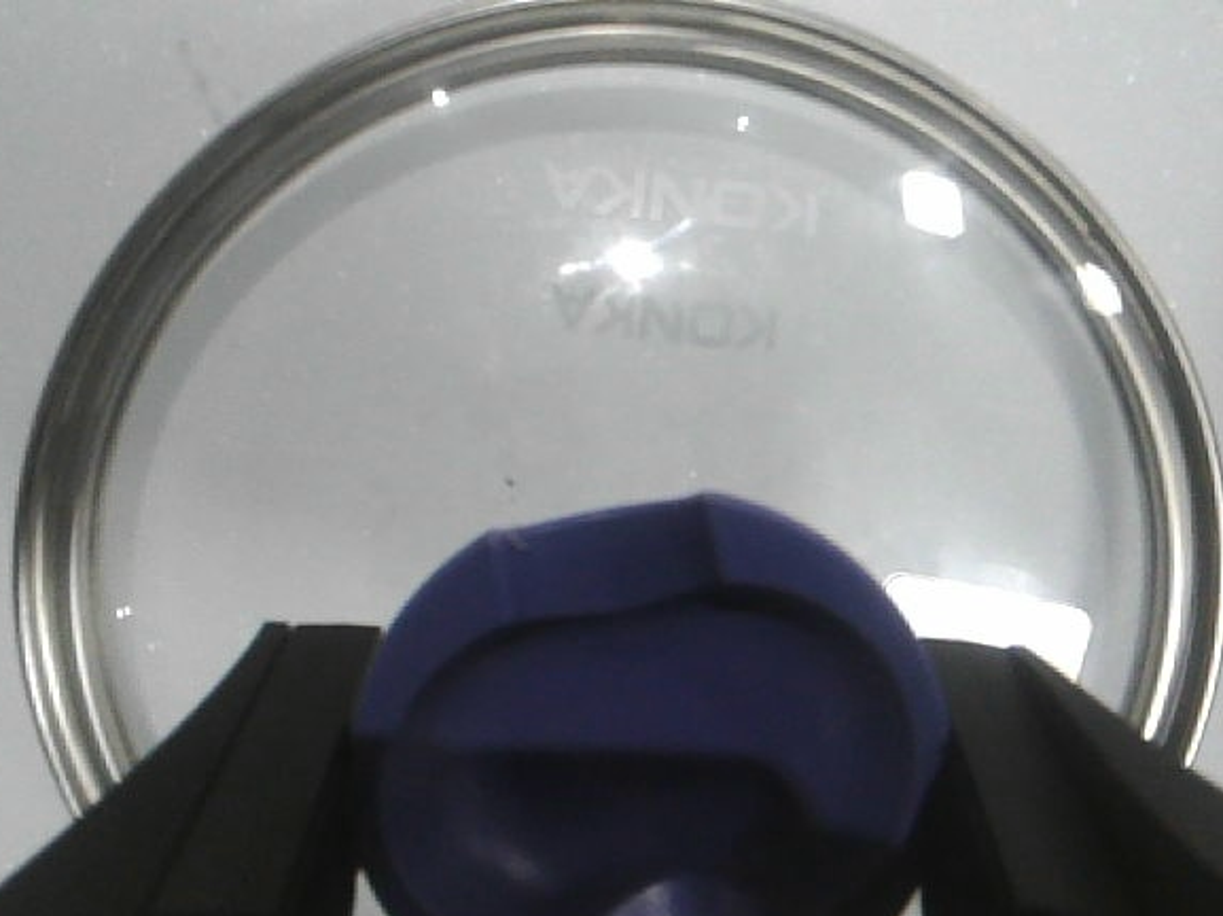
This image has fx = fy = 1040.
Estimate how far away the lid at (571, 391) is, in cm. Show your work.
Real size ≈ 16.7 cm
Edge pixels: (39, 417), (1184, 362)
Apparent size = √((1184 - 39)² + (417 - 362)²) = 1146 px
Distance = focal length × real size / apparent size = 1040 × 16.7 / 1146 = 15.2 cm
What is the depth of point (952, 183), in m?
0.154
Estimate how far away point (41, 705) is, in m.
0.153
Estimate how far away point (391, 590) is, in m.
0.161
